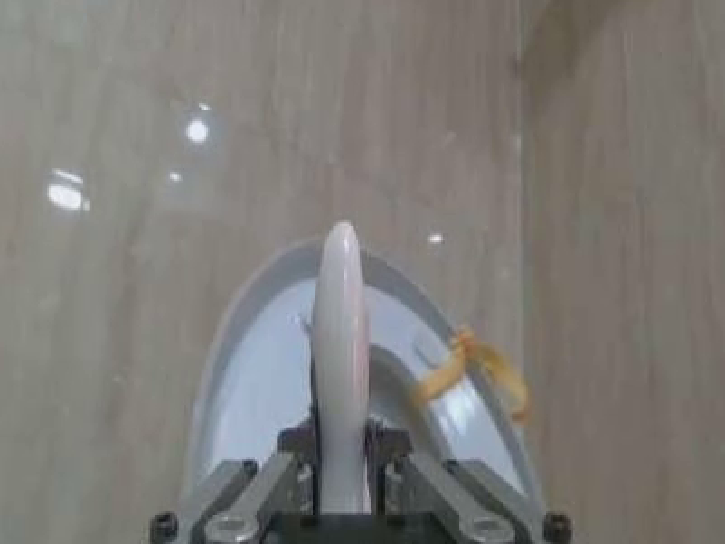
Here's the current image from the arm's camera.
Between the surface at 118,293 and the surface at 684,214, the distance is 80.0 centimetres.
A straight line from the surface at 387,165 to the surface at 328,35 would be 20.3 centimetres long.
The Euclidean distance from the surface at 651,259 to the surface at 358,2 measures 59.4 centimetres.
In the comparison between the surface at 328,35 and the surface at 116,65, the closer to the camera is the surface at 116,65.
